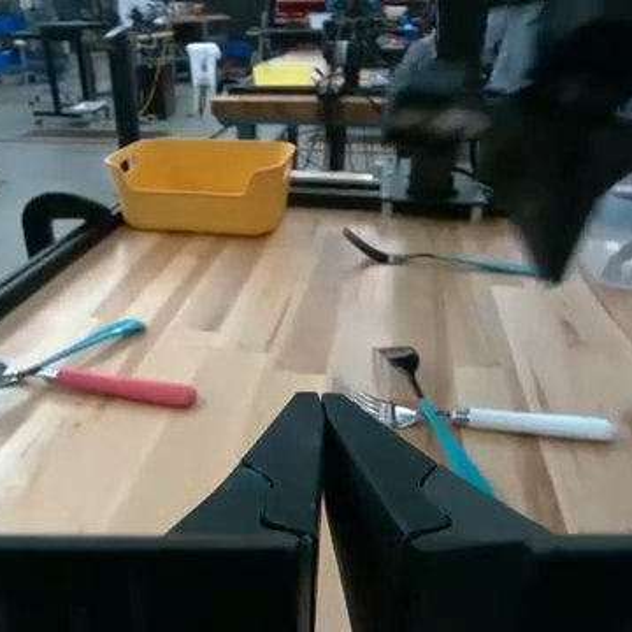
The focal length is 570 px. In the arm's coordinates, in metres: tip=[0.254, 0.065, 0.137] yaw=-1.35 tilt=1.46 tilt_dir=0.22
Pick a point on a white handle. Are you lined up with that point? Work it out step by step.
White handle: pixel (574, 427)
Spot straight below the gripper: below the image
Error right in the image ≈ 0.165 m
Error up in the image ≈ 0.182 m
Image right, in the arm's axes = (cos(yaw), sin(yaw)) = (cos(-1.35), sin(-1.35)) = (0.219, -0.976)
Image up, in the arm's axes = (-sin(yaw), cos(yaw)) = (0.976, 0.219)
Move = error right · image right + error up · image up = 0.165 · (0.219, -0.976) + 0.182 · (0.976, 0.219) = (0.214, -0.121) m
Target = tip + move = (0.254, 0.065) + (0.214, -0.121) = (0.468, -0.056) m
Distance to move = √(0.214² + (-0.121)²) = 0.246 m
Lined up (within 0.02 m)? 0.246 ≥ 0.02, so no
